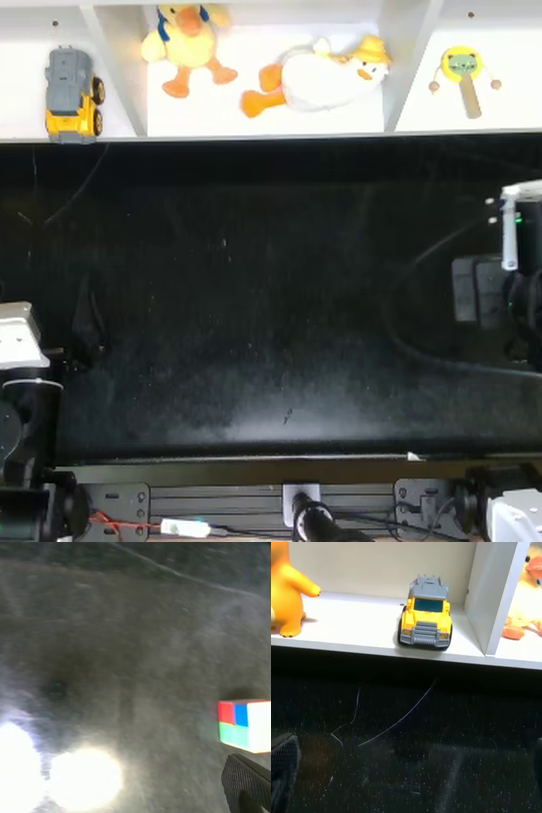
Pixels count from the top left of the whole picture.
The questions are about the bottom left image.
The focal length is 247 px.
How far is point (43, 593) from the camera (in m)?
0.265
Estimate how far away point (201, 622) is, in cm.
30.5
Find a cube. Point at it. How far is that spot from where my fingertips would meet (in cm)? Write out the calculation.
Where the fingertips would meet: pixel (106, 755), depth ≈ 9.9 cm
Cube: pixel (254, 725), depth ≈ 26.1 cm
Ahead = object depth − fingertip depth = 26.1 − 9.9 = 16.2 cm
Right of the fingertips ≈ 15.8 cm
Down from the fingertips ≈ 1.8 cm
Straight-line distance = √(ahead² + right² + down²) = √(16.2² + 15.8² + 1.8²) = 22.7 cm
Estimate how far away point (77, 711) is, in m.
0.264
